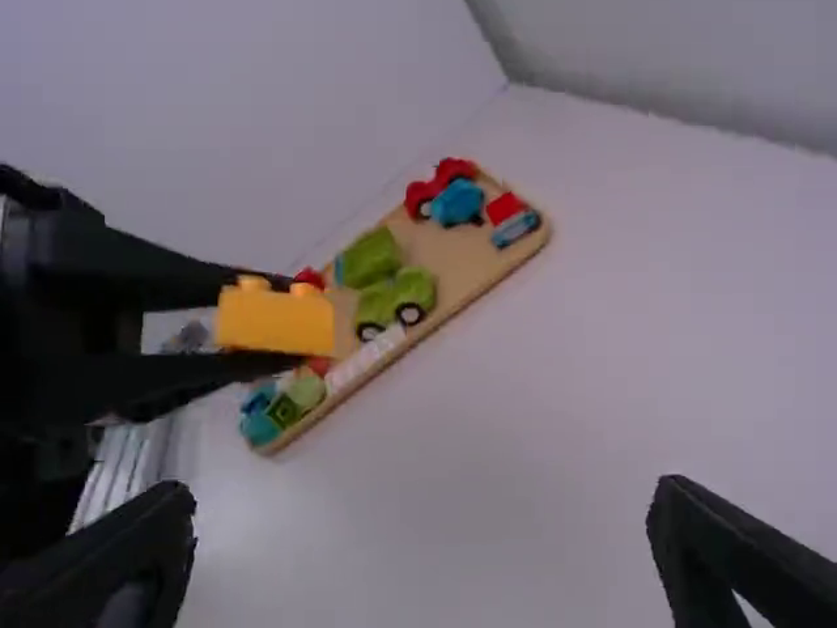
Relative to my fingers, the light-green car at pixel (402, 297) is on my left.
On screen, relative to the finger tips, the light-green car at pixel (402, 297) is higher.
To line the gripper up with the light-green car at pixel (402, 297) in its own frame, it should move 20 millimeters to the left and 125 millimeters down.
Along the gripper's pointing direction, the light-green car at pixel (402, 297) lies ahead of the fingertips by 387 millimeters.
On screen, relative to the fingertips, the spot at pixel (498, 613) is lower.
